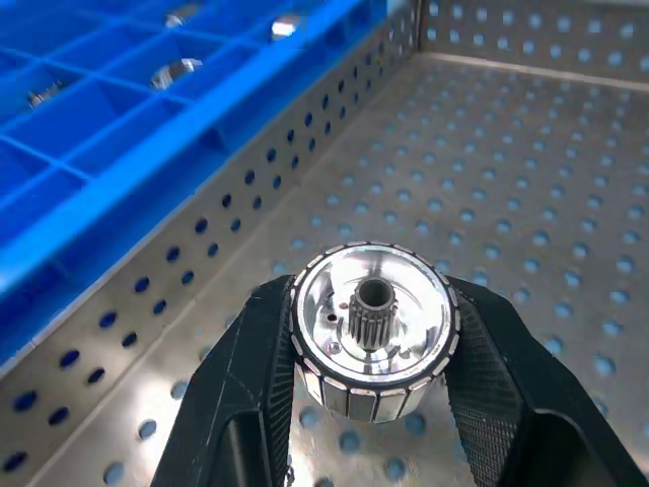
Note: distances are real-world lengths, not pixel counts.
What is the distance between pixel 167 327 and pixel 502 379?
6.28 inches

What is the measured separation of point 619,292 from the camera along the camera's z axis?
0.18m

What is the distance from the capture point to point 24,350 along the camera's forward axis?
130 millimetres

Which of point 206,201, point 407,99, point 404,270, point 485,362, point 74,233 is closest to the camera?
point 485,362

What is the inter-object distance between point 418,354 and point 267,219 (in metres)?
0.15

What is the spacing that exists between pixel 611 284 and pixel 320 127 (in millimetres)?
171

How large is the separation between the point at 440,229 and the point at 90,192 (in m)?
0.16

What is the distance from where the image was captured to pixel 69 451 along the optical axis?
0.524 feet

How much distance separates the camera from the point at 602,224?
0.680 feet

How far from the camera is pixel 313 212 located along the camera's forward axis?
22.8 centimetres

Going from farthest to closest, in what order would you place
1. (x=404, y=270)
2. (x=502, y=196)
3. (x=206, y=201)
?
1. (x=502, y=196)
2. (x=206, y=201)
3. (x=404, y=270)

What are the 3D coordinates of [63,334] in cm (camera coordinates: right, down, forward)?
(-9.0, 3.2, 13.9)

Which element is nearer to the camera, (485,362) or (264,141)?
(485,362)

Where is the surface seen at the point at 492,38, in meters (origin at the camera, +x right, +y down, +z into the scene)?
(0.129, -0.155, 0.300)

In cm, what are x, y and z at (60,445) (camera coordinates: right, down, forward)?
(-10.4, 8.1, 15.8)

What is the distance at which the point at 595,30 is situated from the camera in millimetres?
268

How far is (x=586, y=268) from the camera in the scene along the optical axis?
0.19 meters

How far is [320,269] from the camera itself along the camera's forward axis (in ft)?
0.30

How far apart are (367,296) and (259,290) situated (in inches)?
0.94

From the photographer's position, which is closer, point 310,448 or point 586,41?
point 310,448

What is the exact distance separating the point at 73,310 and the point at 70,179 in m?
0.07

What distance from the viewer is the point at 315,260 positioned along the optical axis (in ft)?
0.30

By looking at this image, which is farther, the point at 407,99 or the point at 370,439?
the point at 407,99
